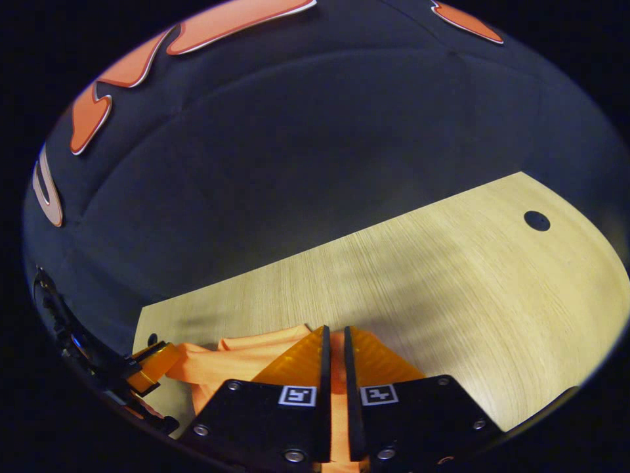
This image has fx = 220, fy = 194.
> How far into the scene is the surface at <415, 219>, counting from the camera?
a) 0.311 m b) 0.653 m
a) 0.311 m
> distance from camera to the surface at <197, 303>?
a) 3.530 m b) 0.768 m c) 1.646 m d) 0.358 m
d) 0.358 m
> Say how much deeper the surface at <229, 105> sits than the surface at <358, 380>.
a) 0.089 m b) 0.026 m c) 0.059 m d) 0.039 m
a) 0.089 m
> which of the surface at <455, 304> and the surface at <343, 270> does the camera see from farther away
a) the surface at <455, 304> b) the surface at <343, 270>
b) the surface at <343, 270>
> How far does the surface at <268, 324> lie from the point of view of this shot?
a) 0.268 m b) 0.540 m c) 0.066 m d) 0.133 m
a) 0.268 m
